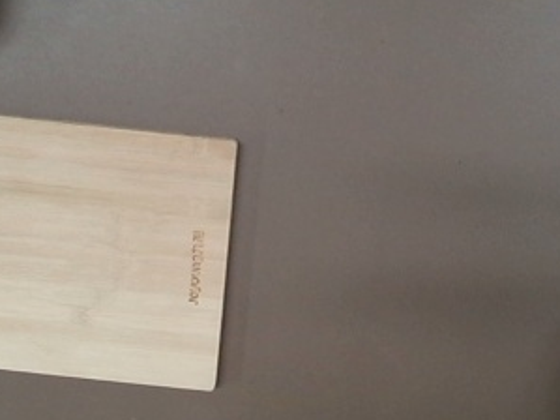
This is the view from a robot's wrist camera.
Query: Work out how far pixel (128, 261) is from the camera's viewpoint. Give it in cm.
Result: ~66.7 centimeters
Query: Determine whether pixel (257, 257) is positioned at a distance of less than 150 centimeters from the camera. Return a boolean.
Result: true
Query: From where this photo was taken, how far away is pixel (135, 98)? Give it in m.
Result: ~0.649 meters
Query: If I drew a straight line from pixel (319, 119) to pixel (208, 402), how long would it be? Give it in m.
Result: ~0.293 meters
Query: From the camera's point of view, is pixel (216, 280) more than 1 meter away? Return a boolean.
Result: false
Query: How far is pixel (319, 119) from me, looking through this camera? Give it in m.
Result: ~0.651 meters
